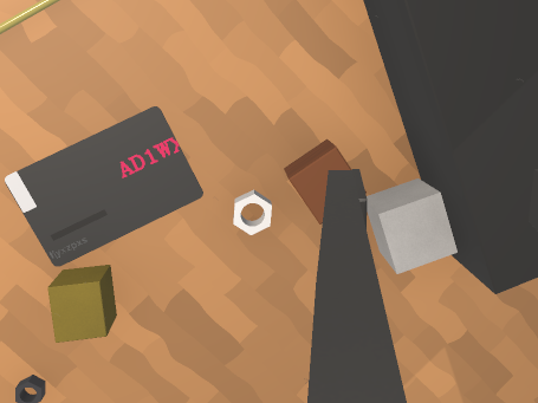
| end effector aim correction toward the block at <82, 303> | Left 145 mm, then down 99 mm |
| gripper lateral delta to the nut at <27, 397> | Left 183 mm |
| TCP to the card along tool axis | 129 mm |
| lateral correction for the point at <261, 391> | Left |
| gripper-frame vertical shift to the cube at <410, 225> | Down 65 mm |
